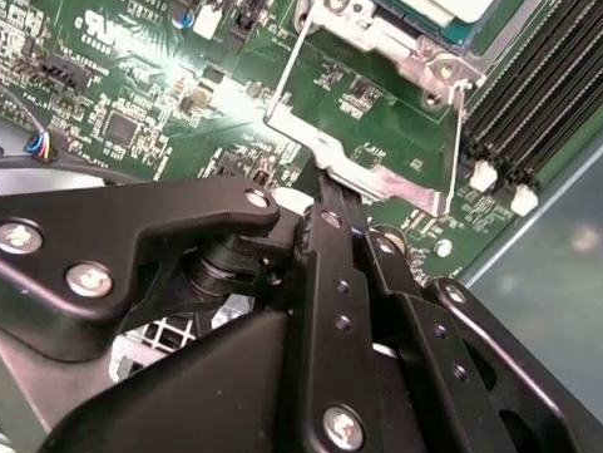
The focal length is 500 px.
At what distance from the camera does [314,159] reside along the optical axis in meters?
0.161

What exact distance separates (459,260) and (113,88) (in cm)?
16.6

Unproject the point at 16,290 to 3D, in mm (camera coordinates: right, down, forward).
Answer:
(-36, 8, 62)

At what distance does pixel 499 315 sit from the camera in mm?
203

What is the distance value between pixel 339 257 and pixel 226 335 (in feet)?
0.115

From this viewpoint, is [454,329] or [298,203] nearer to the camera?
[454,329]

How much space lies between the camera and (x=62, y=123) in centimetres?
19.9

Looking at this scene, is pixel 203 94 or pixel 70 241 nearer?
pixel 70 241

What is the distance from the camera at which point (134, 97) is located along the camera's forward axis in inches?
7.58

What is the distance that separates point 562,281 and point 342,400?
0.145m

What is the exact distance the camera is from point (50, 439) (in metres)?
0.054

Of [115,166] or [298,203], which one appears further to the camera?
[115,166]

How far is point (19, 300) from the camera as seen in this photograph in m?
0.063

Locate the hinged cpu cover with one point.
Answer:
(359, 152)

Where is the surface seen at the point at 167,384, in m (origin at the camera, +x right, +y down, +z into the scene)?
(-0.017, 0.021, 0.064)

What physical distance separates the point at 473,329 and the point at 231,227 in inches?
2.28

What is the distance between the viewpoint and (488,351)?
0.353 ft

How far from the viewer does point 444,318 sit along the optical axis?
0.103 meters
